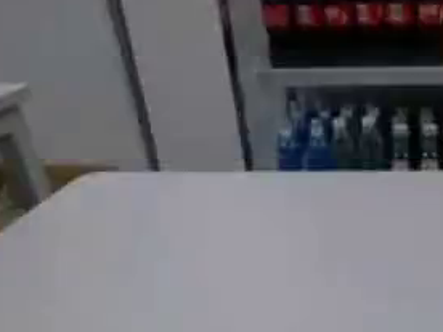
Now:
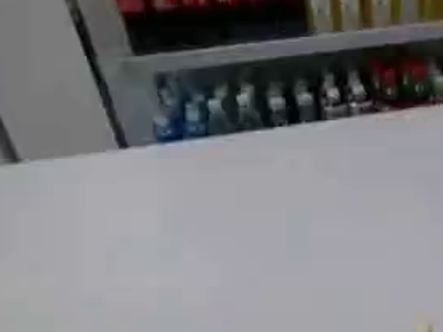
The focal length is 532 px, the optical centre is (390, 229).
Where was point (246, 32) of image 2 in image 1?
[382, 56]
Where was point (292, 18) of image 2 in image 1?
[431, 46]
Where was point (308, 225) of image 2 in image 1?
[436, 302]
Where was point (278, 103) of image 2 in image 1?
[402, 130]
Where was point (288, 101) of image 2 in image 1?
[412, 129]
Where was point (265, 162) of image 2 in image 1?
[392, 210]
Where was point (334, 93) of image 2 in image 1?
out of view
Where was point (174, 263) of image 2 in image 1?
[279, 324]
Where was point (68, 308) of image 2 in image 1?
out of view
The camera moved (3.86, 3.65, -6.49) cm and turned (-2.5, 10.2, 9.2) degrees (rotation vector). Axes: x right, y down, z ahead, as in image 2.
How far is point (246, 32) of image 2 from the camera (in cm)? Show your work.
In image 1: (382, 56)
Lens distortion: small
Corrected for the turn = (382, 56) rotated by (2.5, -10.2, -9.2) degrees = (255, 37)
Shift in x = 255 − 246 = 9 px, too small to triangulate
Depth ≈ 127.2 cm
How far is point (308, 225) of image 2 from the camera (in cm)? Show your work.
In image 1: (436, 302)
Lens distortion: small
Corrected for the turn = (436, 302) rotated by (2.5, -10.2, -9.2) degrees = (351, 278)
Shift in y = 278 − 225 = 53 px
Pixels from centre = 278 − 229 = 49 px
Depth = (focal length × move down − pixels from centre × move ahead) ÷ shift = (532 × 3.65 − 49 × (-6.49)) ÷ 53 = (1941.8 − (-318.01)) ÷ 53 = 2259.81 ÷ 53 = 42.6 cm
